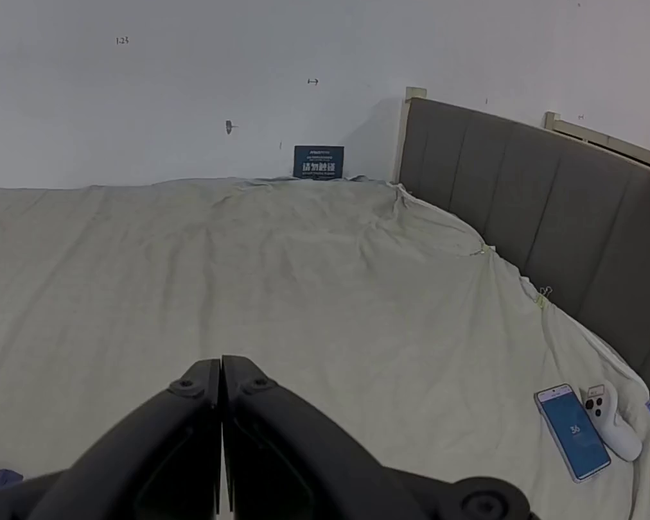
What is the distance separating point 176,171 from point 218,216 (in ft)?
1.211

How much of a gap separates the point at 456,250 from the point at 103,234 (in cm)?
78.5

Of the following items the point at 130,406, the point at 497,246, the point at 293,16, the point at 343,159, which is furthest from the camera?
the point at 343,159

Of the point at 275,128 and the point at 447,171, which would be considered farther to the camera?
the point at 275,128

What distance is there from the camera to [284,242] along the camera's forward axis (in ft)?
2.558

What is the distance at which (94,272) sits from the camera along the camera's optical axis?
1.890ft

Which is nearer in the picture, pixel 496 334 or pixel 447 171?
pixel 496 334

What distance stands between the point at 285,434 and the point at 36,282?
2.165 ft

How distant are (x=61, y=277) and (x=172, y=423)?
639 millimetres

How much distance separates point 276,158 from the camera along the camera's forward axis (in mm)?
1185

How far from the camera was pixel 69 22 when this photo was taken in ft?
2.439

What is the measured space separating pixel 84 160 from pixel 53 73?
1.033 feet

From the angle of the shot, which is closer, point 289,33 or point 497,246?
point 497,246

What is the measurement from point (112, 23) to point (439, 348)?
1.181 m

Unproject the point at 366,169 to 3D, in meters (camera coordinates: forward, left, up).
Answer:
(1.309, -0.158, 0.321)

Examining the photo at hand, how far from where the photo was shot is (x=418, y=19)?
42.99 inches

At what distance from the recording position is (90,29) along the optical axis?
0.780 metres

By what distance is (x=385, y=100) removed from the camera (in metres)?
1.202

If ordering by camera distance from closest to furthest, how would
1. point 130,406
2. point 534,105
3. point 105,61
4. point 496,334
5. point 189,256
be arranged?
1. point 130,406
2. point 496,334
3. point 189,256
4. point 105,61
5. point 534,105

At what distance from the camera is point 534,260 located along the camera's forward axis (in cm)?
68.0

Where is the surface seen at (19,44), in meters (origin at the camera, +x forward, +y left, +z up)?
(0.710, 0.928, 0.665)

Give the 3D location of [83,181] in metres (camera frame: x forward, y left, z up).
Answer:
(1.005, 0.794, 0.248)

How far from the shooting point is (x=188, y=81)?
96.9 cm
